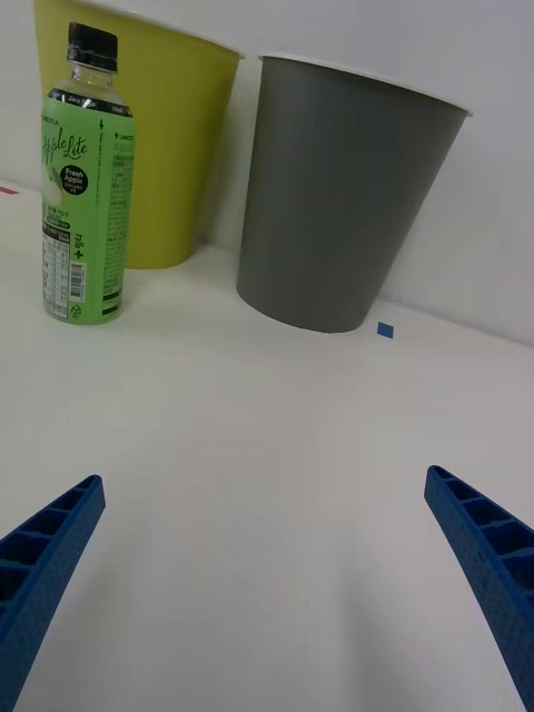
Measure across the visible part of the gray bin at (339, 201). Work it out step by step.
Actual span ~ 22.5 cm
Opposite edges: (290, 324), (368, 77)
Span in the image = sqrt((368 - 290)**2 + (324 - 77)**2) = 259 px
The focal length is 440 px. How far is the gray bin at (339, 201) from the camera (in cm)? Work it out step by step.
Distance = focal length * actual span / span in the image = 440 * 22.5 / 259 = 38.2 cm
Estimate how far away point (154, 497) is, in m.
0.234
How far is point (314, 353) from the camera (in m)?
0.417
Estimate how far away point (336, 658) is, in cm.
18.6
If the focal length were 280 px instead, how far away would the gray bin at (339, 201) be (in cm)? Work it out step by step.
Distance = focal length * actual span / span in the image = 280 * 22.5 / 259 = 24.3 cm
